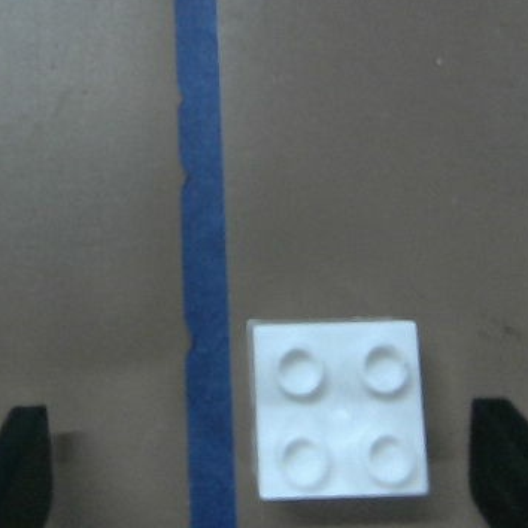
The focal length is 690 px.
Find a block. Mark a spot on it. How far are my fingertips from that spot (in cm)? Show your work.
Where the fingertips would meet: pixel (255, 419), depth ≈ 16.0 cm
Block: pixel (336, 385), depth ≈ 13.6 cm
Ahead = object depth - fingertip depth = 13.6 - 16.0 = -2.4 cm
Right of the fingertips ≈ 1.4 cm
Down from the fingertips ≈ -1.5 cm
Total distance = sqrt(ahead^2 + right^2 + down^2) = sqrt((-2.4)^2 + 1.4^2 + (-1.5)^2) = 3.2 cm
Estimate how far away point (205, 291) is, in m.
0.156
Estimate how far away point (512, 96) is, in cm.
16.1
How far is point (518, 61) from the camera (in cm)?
16.3
